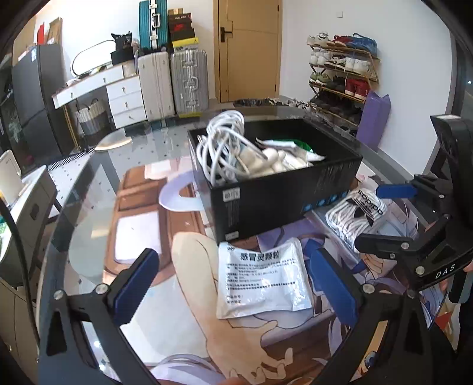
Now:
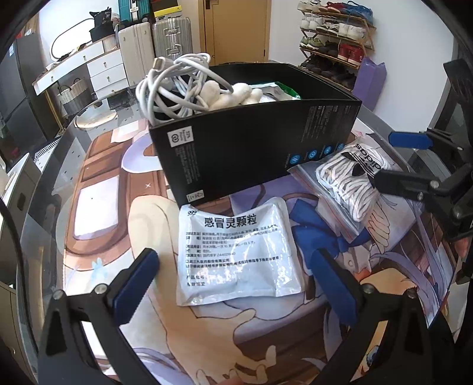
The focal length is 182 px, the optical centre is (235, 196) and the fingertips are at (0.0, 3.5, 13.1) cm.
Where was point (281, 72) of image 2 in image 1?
[298, 128]
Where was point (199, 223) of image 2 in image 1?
[236, 257]
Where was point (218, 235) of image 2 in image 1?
[250, 266]
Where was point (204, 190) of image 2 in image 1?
[239, 231]
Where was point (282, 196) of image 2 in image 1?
[297, 237]
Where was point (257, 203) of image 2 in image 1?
[279, 241]
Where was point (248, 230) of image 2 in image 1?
[273, 262]
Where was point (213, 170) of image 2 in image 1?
[249, 217]
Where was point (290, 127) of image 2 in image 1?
[306, 185]
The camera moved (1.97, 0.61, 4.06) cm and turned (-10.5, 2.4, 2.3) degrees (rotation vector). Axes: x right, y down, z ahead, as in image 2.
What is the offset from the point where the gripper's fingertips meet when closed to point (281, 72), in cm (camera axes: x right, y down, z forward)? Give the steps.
Match in image 1: (298, 128)
Lens distortion: too large to triangulate
Estimated depth ≈ 18.4 cm
Right of the camera ≈ 5.8 cm
Down from the camera ≈ -15.6 cm
From the fingertips = (right, down, depth) - fingertips = (5.8, -15.6, 18.4) - (0.0, 3.5, 13.1) = (5.8, -19.1, 5.3) cm
Between the fingers? no
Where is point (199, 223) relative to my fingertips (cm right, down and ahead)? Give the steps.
Match in image 1: (236, 257)
Lens distortion: small
Corrected for the turn = (236, 257) rotated by (10.5, -2.4, -2.3) degrees = (230, 222)
Shift in x = 230 - 199 = 31 px
Pixels from centre = 230 - 235 = -5 px
Depth = (focal length · move right - pixels from centre · move ahead) / shift = (182 · 1.97 - (-5) · 4.06) / 31 = (358.54 - (-20.3)) / 31 = 378.84 / 31 = 12.2 cm
Right of the camera = (x - centre x) · depth / focal length = (199 - 235) · 12.2 / 182 = -2.4 cm
Down from the camera = (y - centre y) · depth / focal length = (223 - 196) · 12.2 / 182 = 1.8 cm
From the fingertips = (right, down, depth) - fingertips = (-2.4, 1.8, 12.2) - (0.0, 3.5, 13.1) = (-2.4, -1.7, -0.9) cm
Between the fingers? maybe
